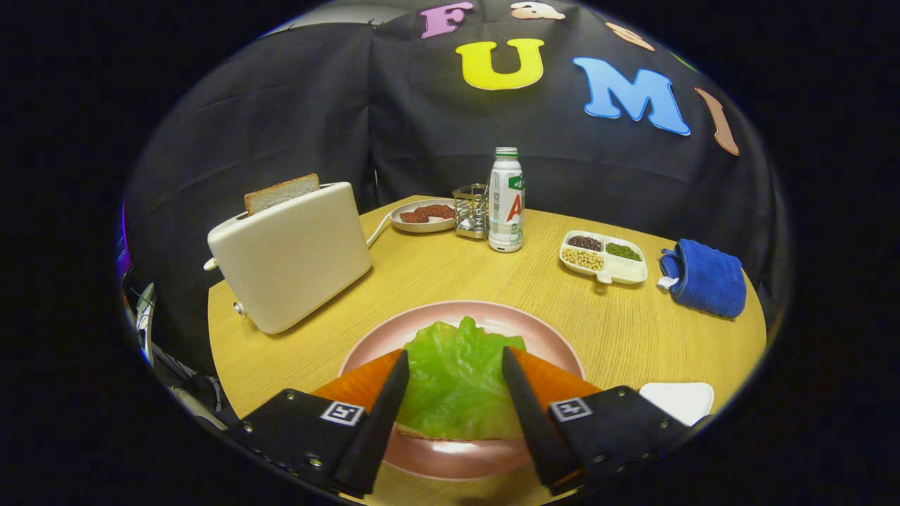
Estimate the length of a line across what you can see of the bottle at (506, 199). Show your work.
Physical span ≈ 6.0 cm
Opposite edges: (488, 199), (524, 199)
Span in pixels = 524 - 488 = 36 px
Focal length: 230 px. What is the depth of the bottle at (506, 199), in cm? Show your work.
Depth = focal length * physical span / span in pixels = 230 * 6.0 / 36 = 38.3 cm
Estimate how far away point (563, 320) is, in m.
0.24
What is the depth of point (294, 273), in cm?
22.2
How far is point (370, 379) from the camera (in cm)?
9.8
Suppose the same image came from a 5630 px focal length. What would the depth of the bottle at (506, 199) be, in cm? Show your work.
Depth = focal length * physical span / span in pixels = 5630 * 6.0 / 36 = 938.3 cm
